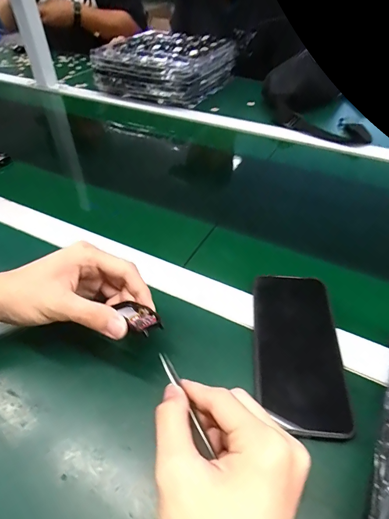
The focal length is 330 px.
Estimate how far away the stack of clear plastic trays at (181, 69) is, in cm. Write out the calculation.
Edge pixels: (90, 62), (235, 64)
Physical size parallel to the image plane ≈ 36.7 cm
Apparent size = sqrt((235 - 90)^2 + (64 - 62)^2) = 145 px
Depth = focal length * physical size / apparent size = 330 * 36.7 / 145 = 83.5 cm
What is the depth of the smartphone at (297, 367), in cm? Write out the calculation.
Edge pixels: (280, 276), (310, 438)
Physical size parallel to the image plane ≈ 15.5 cm
Apparent size = sqrt((310 - 280)^2 + (438 - 276)^2) = 165 px
Depth = focal length * physical size / apparent size = 330 * 15.5 / 165 = 31.0 cm
